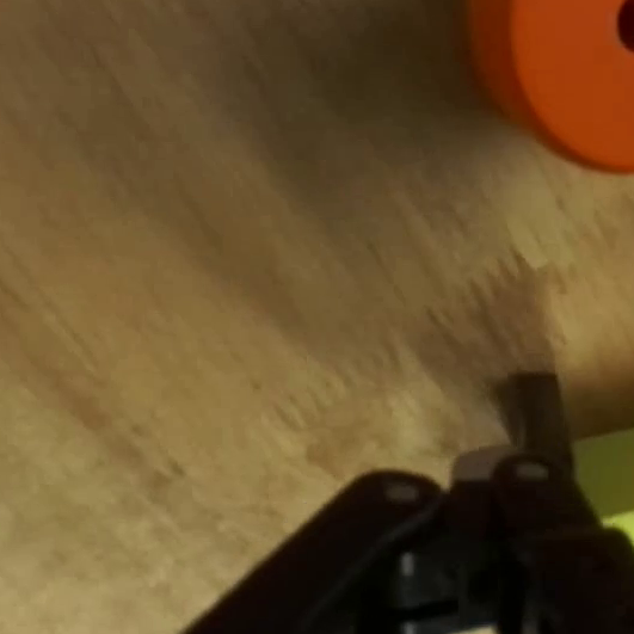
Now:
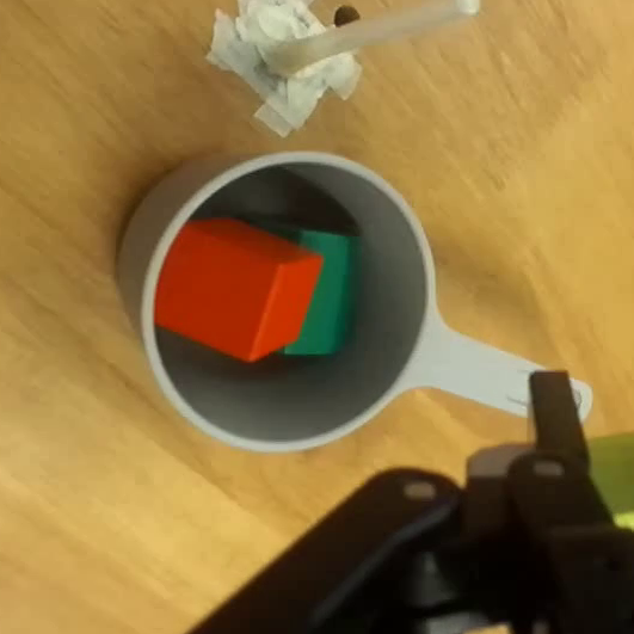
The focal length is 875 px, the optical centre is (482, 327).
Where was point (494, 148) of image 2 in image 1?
out of view
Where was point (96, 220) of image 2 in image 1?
out of view
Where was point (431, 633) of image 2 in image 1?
on the gripper
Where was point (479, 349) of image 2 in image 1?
out of view
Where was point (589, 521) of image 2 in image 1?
on the gripper
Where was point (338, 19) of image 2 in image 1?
out of view
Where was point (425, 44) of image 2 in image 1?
out of view
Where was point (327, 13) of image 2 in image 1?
out of view
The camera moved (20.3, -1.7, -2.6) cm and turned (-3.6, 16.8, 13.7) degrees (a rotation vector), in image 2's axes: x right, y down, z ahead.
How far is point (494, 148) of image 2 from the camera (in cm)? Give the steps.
In image 1: out of view, so can't triangulate
Depth ≈ 33.9 cm
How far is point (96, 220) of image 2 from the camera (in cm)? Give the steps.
In image 1: out of view, so can't triangulate
Depth ≈ 26.3 cm
